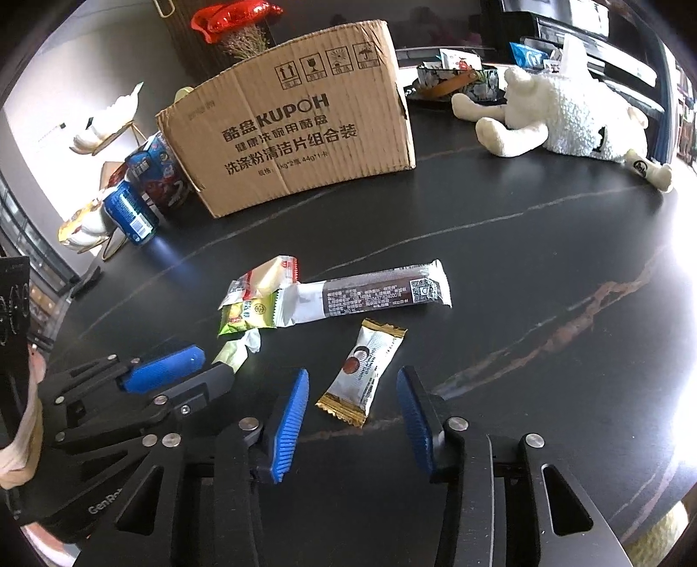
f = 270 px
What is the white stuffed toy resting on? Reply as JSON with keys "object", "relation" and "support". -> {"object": "white stuffed toy", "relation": "on", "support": "dark table"}
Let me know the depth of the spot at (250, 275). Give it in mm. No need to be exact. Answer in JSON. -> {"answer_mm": 194}
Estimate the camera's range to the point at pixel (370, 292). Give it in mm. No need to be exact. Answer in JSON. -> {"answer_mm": 151}
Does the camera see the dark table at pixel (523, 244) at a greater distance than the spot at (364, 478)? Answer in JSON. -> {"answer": true}
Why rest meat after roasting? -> To help it keep its juices.
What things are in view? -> There are small wrapped snacks, a cardboard box, a blue can, a white stuffed toy, a dark table and black gripper arms with blue pads.
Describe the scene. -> Black gripper jaws with blue pads reach over a dark, veined tabletop where several small wrapped snacks lie. A cardboard box with Chinese text stands behind them, with a blue can to its left and a white stuffed toy to its right. More household clutter is visible in the background.
